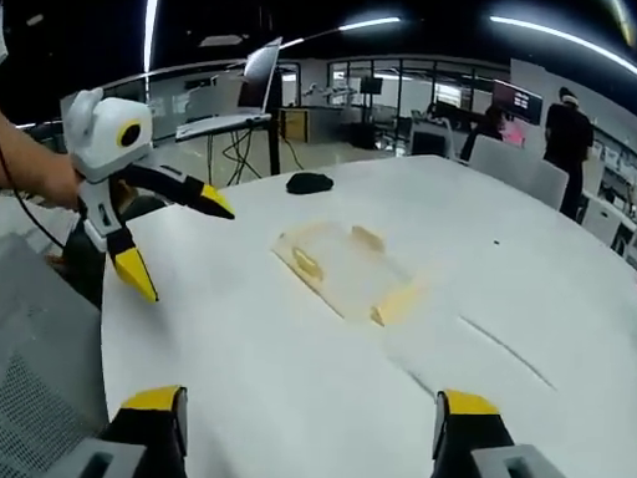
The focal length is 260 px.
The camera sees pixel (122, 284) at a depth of 11.2 inches.
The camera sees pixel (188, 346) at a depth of 8.4 inches.
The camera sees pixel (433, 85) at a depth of 171.2 inches.
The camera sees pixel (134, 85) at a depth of 161.4 inches.
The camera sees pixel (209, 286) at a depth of 11.4 inches.
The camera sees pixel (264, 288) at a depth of 11.5 inches.
